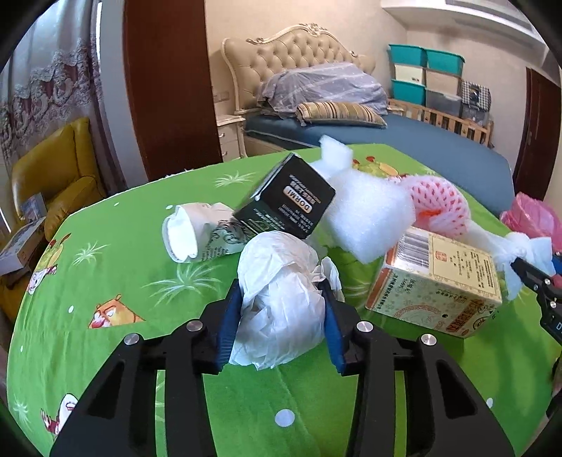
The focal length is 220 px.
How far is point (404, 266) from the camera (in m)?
0.115
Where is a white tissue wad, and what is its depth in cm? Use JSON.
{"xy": [283, 308], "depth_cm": 9.3}
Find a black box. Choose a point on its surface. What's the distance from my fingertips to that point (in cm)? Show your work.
Where the fingertips would meet: pixel (282, 289), depth ≈ 13.1 cm
Black box: pixel (289, 202), depth ≈ 11.8 cm
Forward = object depth − fingertip depth = 11.8 − 13.1 = -1.3 cm
Right of the fingertips ≈ 0.4 cm
Down from the fingertips ≈ -5.1 cm
Total distance = √(forward² + right² + down²) = √((-1.3)² + 0.4² + (-5.1)²) = 5.3 cm
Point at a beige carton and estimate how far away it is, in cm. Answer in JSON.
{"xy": [434, 281], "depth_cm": 10.6}
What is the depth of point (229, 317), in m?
0.084
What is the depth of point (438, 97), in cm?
197.0
